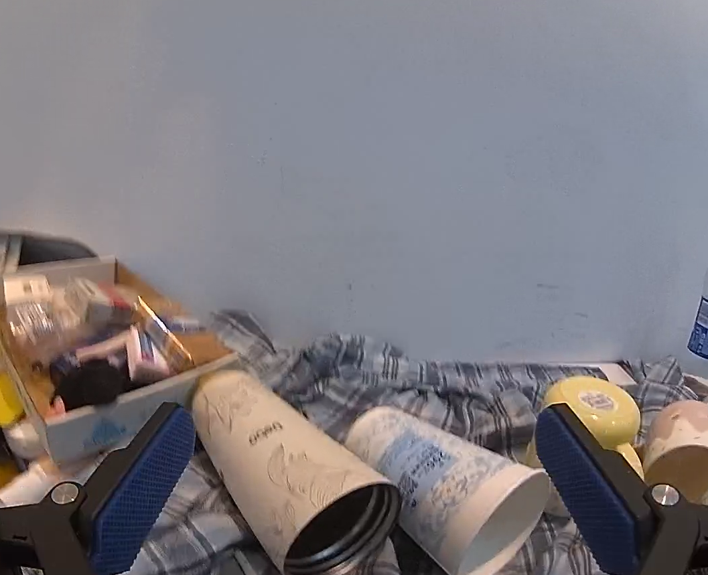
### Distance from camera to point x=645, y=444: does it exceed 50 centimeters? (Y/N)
N

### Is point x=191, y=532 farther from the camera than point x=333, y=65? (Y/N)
N

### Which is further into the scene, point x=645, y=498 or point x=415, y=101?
point x=415, y=101

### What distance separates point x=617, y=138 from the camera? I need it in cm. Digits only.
44.2

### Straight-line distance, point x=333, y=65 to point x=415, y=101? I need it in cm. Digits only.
10.0

